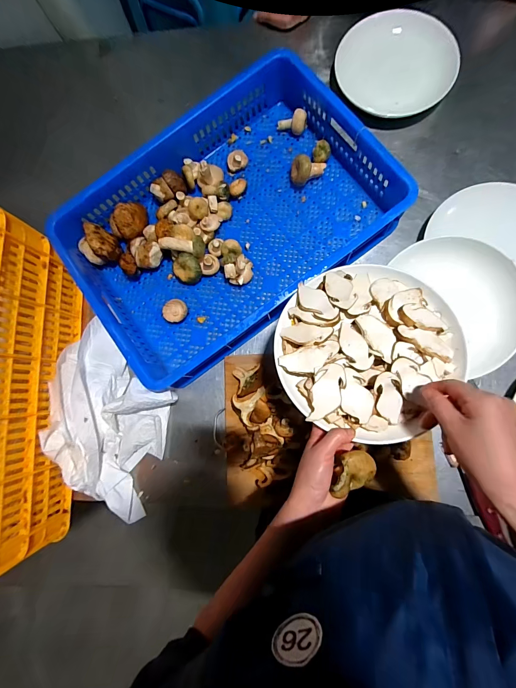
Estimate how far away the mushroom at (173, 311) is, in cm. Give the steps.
Endpoints: (161, 311), (188, 311)
Real size ≈ 5.3 cm
Size in the image = 188 − 161 = 27 px
Focal length ≈ 300 px
Depth = focal length × real size / size in the image = 300 × 5.3 / 27 = 58.9 cm
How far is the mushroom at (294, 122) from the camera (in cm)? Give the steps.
Endpoints: (277, 122), (306, 122)
Real size ≈ 6.1 cm
Size in the image = 306 − 277 = 29 px
Depth = focal length × real size / size in the image = 300 × 6.1 / 29 = 63.1 cm
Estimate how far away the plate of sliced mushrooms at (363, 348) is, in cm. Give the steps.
Endpoints: (273, 355), (467, 355)
Real size ≈ 26.2 cm
Size in the image = 467 − 273 = 194 px
Depth = focal length × real size / size in the image = 300 × 26.2 / 194 = 40.5 cm
